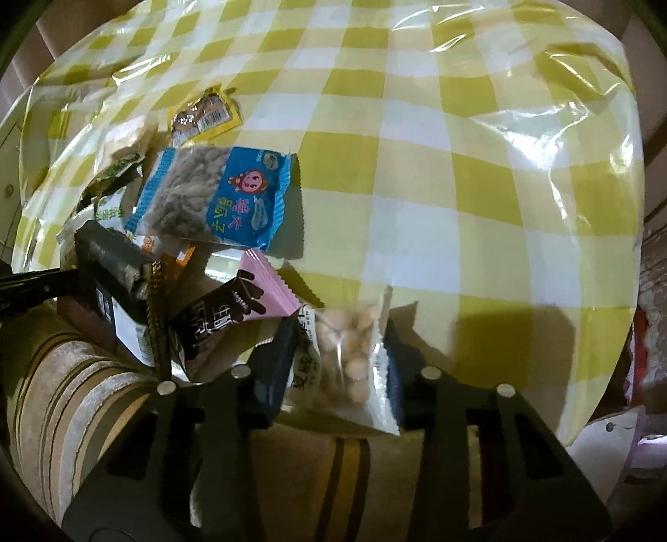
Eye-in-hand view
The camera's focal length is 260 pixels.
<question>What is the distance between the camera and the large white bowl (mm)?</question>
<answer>Not in the image</answer>
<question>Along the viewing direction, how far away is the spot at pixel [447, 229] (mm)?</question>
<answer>148</answer>
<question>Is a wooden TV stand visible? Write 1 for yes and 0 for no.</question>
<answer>0</answer>
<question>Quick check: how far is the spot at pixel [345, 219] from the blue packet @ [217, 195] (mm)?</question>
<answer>76</answer>
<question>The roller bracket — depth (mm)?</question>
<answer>Roller bracket not found</answer>
